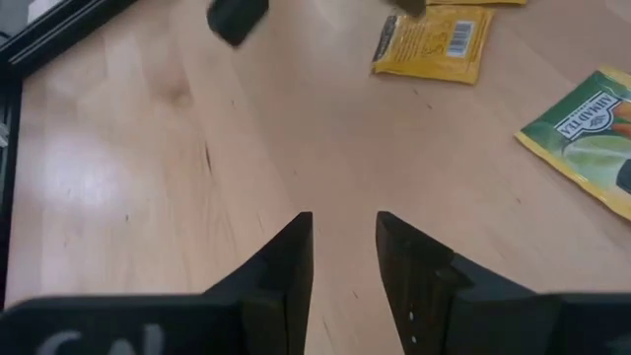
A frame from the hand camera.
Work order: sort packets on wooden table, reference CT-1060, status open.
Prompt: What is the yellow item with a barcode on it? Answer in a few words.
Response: A small yellow packet

Prompt: Would moving the gripper 0.06 meters in its pointing direction leave it still before the green sachet seen at column 592, row 139?
Response: Yes.

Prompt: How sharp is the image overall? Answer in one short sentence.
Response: The image is fairly soft, with some blur.

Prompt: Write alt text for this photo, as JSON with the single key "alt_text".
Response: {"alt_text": "View past dark gripper fingers of a light wooden surface with colourful packets on it"}

Prompt: Give me the side offset to the green sachet seen at column 592, row 139, measured from the fingertips. Answer in metres.
Response: 0.141 to the right

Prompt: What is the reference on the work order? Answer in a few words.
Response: CT-1060

